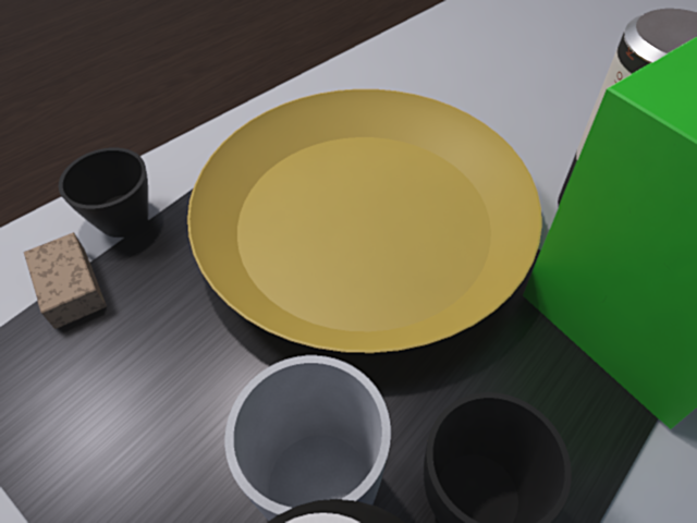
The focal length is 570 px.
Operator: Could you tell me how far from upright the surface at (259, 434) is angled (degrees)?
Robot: About 3 deg.
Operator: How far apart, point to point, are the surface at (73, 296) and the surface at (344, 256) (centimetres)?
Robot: About 16 cm.
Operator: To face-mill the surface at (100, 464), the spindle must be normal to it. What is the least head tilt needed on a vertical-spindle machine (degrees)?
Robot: About 0 deg.
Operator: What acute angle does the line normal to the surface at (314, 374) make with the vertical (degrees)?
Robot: About 88 deg.
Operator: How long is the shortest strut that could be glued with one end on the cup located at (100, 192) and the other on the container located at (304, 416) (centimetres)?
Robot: About 17 cm.
